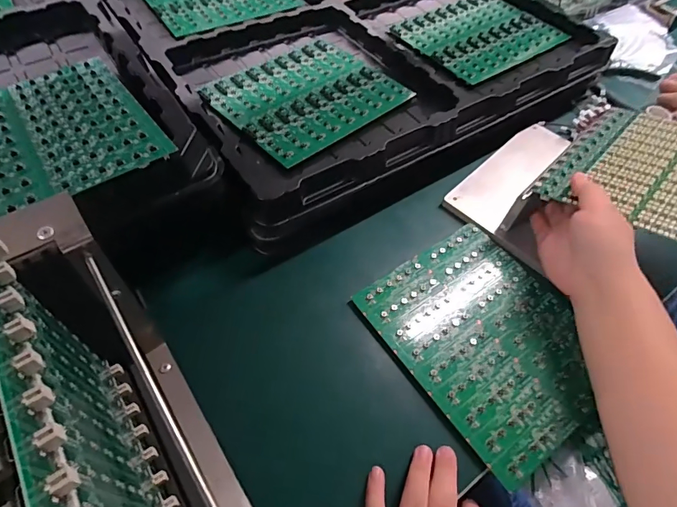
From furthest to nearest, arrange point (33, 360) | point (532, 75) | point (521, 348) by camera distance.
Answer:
point (532, 75)
point (521, 348)
point (33, 360)

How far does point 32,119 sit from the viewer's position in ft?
1.105

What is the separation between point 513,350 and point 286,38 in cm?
47.8

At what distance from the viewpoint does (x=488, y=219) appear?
0.457 meters

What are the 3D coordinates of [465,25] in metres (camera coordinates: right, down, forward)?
(0.180, -0.323, 0.593)

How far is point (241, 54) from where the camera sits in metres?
0.532

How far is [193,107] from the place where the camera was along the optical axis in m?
0.430

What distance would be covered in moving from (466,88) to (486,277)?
256 mm

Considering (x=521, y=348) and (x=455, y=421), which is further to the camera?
(x=521, y=348)

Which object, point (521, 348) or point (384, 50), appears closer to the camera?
point (521, 348)

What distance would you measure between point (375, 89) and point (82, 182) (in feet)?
1.111

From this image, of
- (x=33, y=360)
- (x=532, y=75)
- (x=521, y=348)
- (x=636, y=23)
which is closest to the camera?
(x=33, y=360)

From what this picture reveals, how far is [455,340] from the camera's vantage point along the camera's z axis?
0.377 meters

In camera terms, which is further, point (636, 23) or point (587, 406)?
point (636, 23)

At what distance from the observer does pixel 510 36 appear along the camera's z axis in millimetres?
579

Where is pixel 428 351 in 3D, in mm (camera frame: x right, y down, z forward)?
(79, 87, 370)

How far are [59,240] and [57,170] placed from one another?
92mm

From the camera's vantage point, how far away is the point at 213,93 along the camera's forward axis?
468mm

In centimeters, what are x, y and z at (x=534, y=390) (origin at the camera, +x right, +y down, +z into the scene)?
(16.5, 11.6, 35.5)

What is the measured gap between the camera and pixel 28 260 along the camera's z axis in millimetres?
218

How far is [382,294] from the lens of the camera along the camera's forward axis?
40.1 cm

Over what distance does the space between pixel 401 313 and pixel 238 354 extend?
0.504 feet

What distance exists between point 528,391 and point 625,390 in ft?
0.225
